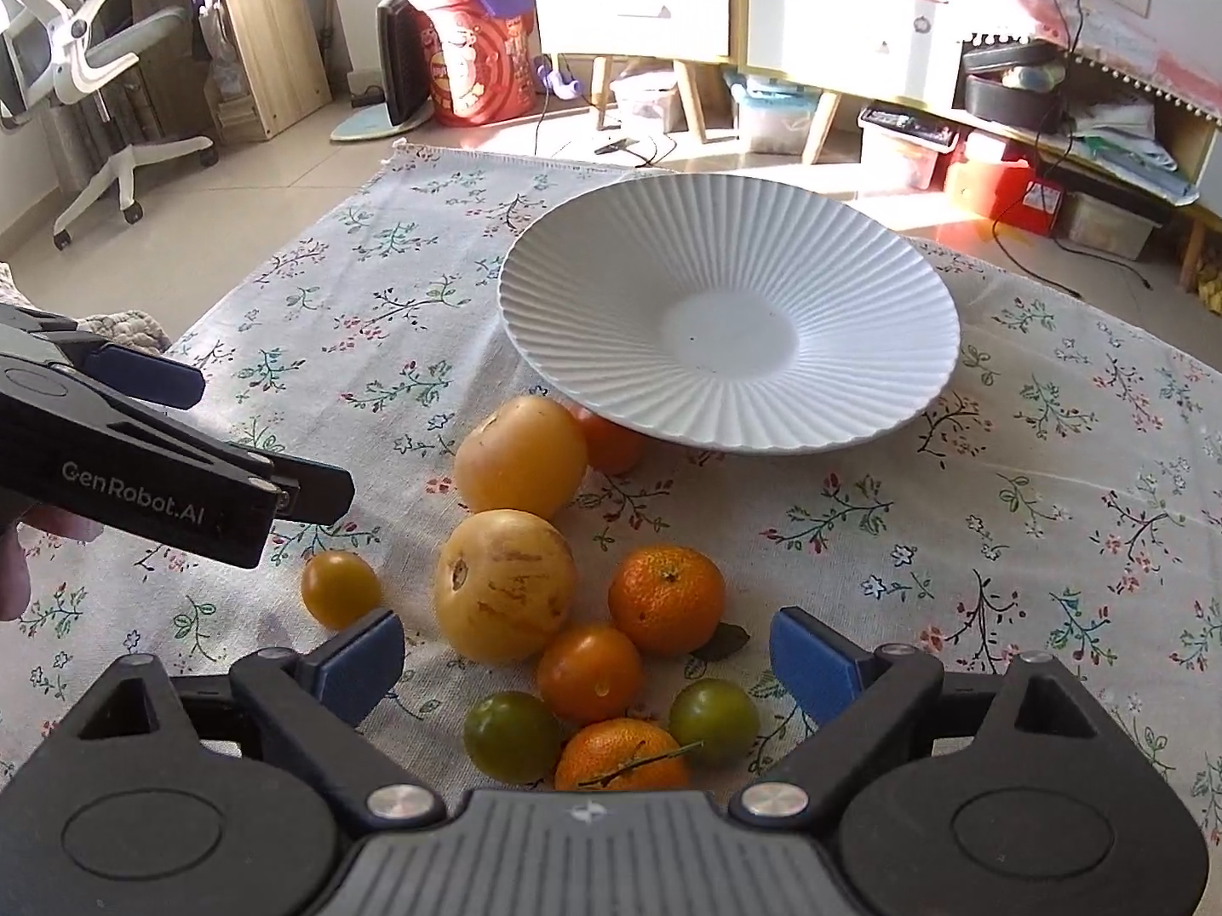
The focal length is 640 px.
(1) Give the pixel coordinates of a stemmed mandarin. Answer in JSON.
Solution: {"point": [622, 756]}
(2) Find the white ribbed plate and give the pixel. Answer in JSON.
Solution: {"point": [729, 334]}
